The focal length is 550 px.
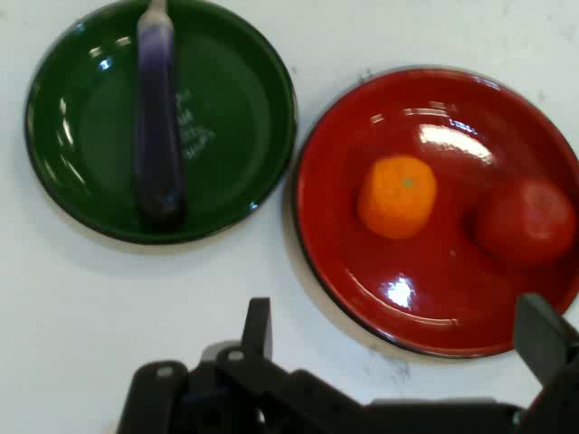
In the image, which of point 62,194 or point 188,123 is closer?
point 62,194

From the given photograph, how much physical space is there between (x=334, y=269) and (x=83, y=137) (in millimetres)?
239

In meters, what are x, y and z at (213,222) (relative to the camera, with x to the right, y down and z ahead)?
(-0.061, 0.005, 0.438)

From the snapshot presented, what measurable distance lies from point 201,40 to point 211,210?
15.9 cm

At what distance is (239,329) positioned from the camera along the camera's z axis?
43.3cm

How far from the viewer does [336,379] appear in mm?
427

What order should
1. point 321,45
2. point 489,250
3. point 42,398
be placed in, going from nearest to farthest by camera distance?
point 42,398, point 489,250, point 321,45

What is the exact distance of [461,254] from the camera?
457 millimetres

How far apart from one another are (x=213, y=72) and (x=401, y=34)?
18.1 centimetres

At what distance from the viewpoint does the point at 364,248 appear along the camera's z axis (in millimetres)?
453

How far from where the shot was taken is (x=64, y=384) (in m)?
0.415

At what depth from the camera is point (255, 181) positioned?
0.455 m

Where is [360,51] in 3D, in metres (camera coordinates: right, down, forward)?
(0.066, -0.155, 0.513)

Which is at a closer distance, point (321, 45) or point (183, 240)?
point (183, 240)

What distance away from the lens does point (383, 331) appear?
0.409 meters

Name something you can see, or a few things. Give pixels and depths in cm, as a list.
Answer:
- red fruit (527, 220): 41.9 cm
- orange fruit (398, 195): 42.0 cm
- eggplant (160, 126): 43.6 cm
- green plate (244, 154): 47.1 cm

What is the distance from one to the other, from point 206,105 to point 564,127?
1.056ft

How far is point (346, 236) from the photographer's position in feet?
1.489
